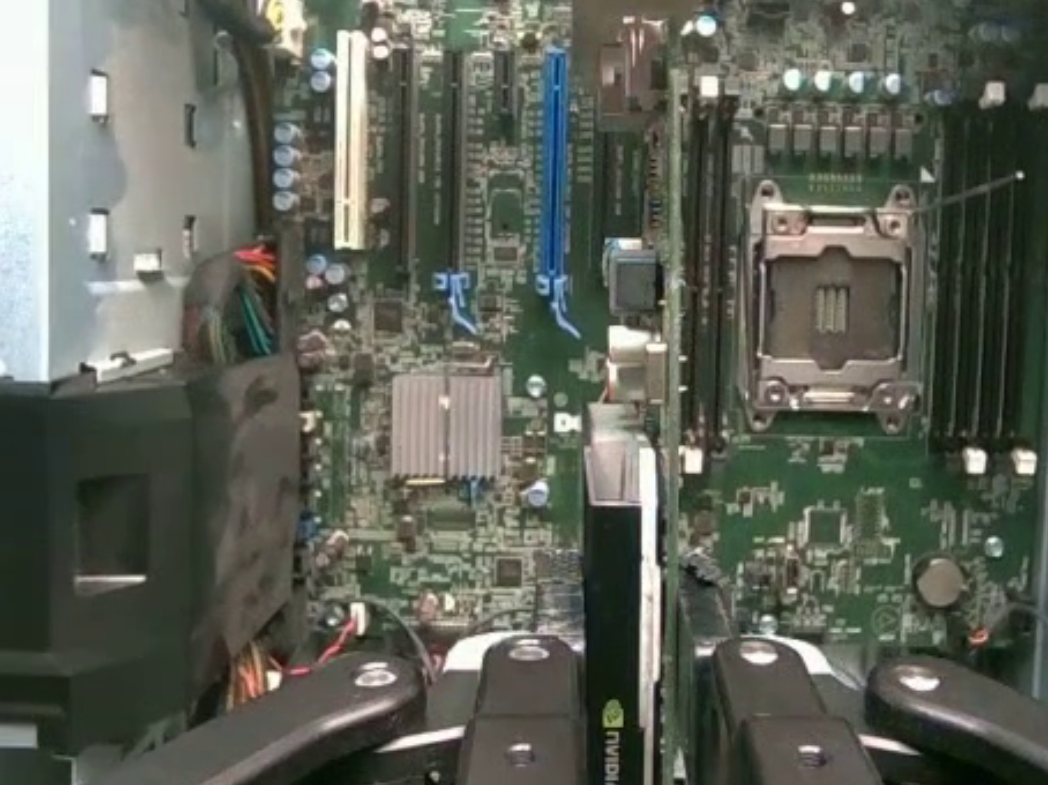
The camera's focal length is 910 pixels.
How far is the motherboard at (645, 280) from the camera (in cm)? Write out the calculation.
Actual size ~ 30.3 cm
Edges: (305, 285), (1043, 275)
Apparent size = sqrt((1043 - 305)**2 + (285 - 275)**2) = 738 px
Depth = focal length * actual size / apparent size = 910 * 30.3 / 738 = 37.4 cm
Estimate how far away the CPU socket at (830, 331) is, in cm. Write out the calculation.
Actual size ~ 8.4 cm
Edges: (828, 412), (834, 207)
Apparent size = sqrt((834 - 828)**2 + (412 - 207)**2) = 205 px
Depth = focal length * actual size / apparent size = 910 * 8.4 / 205 = 37.3 cm
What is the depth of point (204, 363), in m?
0.296
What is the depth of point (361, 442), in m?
0.377
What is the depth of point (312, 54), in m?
0.363
